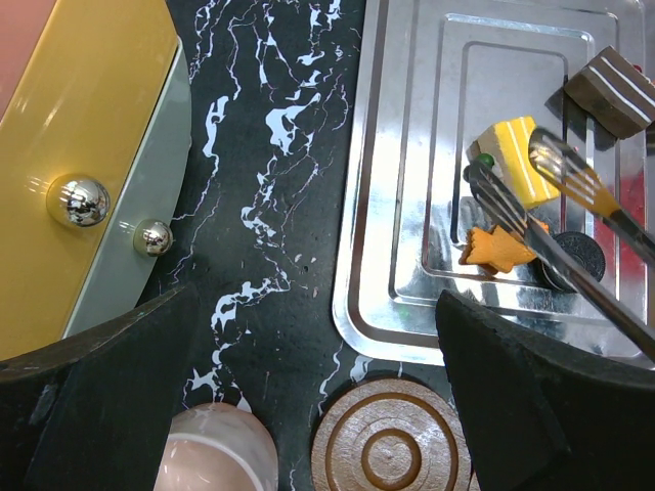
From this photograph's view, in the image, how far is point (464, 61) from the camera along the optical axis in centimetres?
32.6

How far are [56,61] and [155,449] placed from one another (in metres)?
0.136

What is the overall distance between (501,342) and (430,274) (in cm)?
20.7

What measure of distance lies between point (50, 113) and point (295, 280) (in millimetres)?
187

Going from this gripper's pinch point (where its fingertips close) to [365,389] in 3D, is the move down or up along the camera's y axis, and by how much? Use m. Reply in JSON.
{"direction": "down", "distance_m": 0.078}

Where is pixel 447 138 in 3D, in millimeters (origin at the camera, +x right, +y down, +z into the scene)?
(100, -87, 315)

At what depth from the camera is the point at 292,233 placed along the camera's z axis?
30.2 centimetres

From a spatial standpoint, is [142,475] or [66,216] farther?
[66,216]

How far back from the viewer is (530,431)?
0.269ft

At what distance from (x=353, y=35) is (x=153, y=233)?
23.0 centimetres

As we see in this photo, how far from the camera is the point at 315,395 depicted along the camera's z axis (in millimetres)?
284

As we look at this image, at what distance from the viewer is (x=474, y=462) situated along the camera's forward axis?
0.368 ft

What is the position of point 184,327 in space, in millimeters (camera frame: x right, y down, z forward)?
(-46, 27, 137)

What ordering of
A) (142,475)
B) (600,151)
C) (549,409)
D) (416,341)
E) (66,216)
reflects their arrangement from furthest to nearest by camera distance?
(600,151) > (416,341) > (66,216) > (142,475) > (549,409)

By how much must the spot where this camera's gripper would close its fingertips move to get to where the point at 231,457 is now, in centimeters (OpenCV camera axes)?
(-4.1, 8.3, 4.4)

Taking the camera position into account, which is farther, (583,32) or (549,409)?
(583,32)

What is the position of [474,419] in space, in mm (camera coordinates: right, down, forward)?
(43, 48, 112)

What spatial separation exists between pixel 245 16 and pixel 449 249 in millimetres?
252

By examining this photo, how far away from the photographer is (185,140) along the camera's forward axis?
0.260 meters

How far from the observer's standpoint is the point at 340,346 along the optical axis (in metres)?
0.290

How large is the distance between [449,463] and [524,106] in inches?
10.93

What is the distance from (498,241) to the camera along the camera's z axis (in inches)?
11.44

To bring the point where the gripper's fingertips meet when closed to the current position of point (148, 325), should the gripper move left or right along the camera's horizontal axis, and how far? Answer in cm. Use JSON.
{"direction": "left", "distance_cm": 4.5}

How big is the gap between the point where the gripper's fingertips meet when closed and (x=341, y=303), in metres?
0.145

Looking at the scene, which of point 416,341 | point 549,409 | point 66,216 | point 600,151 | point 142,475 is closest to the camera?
point 549,409

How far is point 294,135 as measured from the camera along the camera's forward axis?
1.030 feet
